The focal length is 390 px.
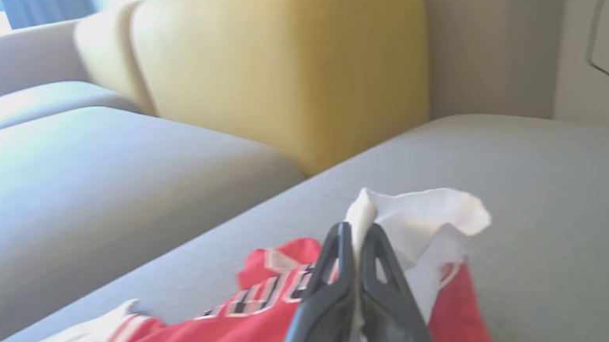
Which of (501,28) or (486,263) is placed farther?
(501,28)

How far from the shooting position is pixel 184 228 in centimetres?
61.3

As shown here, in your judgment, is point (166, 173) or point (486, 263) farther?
point (166, 173)

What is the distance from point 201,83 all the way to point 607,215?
90.2 centimetres

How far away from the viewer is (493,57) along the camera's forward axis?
0.644 metres

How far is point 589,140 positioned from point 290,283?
1.444 ft

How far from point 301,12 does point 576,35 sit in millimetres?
539

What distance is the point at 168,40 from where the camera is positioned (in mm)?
1088

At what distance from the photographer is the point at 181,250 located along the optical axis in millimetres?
407

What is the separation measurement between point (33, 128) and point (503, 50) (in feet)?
4.086

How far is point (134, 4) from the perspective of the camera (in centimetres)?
141.4

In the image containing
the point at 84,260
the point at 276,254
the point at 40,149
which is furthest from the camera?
the point at 40,149

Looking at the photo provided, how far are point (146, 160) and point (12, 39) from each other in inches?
72.46

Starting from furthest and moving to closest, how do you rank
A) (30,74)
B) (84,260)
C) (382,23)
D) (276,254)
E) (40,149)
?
(30,74) → (40,149) → (382,23) → (84,260) → (276,254)

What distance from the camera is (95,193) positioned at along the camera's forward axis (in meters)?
0.655

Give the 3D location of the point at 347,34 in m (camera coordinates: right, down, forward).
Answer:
(0.072, -0.232, 0.644)

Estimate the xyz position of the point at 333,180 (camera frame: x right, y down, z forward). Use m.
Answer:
(0.036, 0.012, 0.479)

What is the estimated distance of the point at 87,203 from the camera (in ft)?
2.056

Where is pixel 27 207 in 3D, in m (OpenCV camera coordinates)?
(-0.438, 0.058, 0.654)

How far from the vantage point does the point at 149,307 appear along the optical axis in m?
0.330

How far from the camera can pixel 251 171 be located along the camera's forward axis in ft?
2.255

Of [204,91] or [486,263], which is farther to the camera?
[204,91]

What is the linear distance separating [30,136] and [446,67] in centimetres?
105.7
